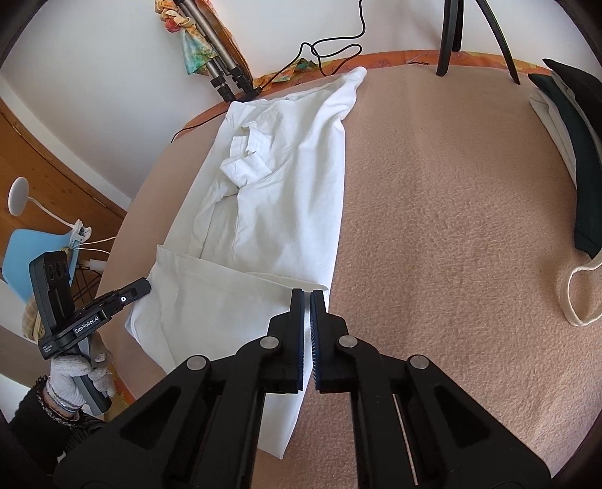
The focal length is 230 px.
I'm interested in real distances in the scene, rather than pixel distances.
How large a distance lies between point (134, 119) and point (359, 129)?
2.767 ft

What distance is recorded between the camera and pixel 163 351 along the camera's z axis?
6.85 inches

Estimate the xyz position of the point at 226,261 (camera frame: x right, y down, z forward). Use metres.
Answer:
(-0.065, 0.021, 0.193)

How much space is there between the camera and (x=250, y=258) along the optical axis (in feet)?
0.592

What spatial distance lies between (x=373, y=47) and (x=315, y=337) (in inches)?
17.88

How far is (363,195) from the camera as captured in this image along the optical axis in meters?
0.176

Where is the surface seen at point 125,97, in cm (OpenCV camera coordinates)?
(-59.4, -46.9, 50.2)

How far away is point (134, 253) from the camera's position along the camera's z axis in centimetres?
32.5

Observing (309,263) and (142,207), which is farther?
(142,207)

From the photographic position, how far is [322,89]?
283 mm

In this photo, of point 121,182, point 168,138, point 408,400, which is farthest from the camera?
point 121,182

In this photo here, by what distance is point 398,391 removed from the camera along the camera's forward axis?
0.061m

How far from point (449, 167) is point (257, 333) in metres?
0.189

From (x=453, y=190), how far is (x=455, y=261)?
0.057 m

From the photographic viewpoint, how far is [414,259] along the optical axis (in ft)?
0.446

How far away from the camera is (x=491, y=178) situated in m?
0.132

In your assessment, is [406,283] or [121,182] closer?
[406,283]

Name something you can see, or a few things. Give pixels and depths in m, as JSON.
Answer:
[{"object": "white garment", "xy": [286, 181], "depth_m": 0.201}]
